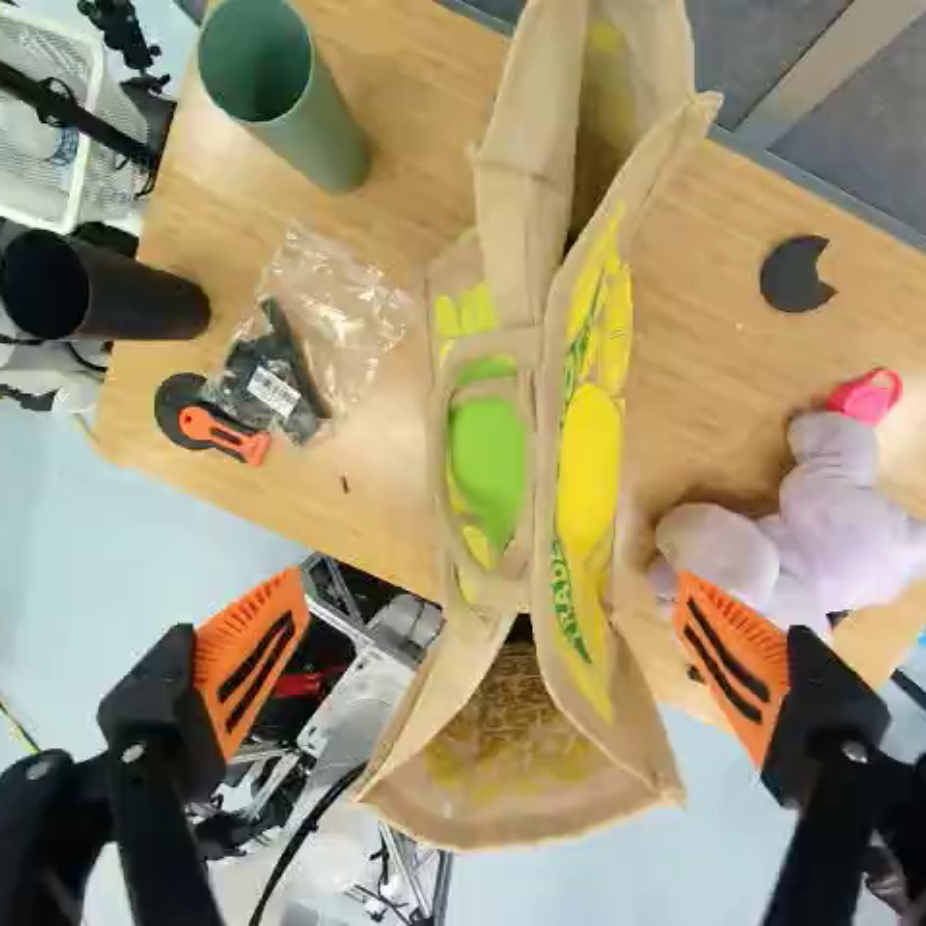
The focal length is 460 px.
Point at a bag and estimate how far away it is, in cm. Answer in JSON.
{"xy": [523, 737], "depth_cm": 36.4}
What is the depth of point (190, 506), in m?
1.337
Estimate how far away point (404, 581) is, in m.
0.594
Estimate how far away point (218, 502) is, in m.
0.580
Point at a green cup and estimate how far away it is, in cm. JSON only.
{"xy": [267, 78], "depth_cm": 38.1}
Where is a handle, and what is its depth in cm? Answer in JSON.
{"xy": [236, 442], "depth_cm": 54.7}
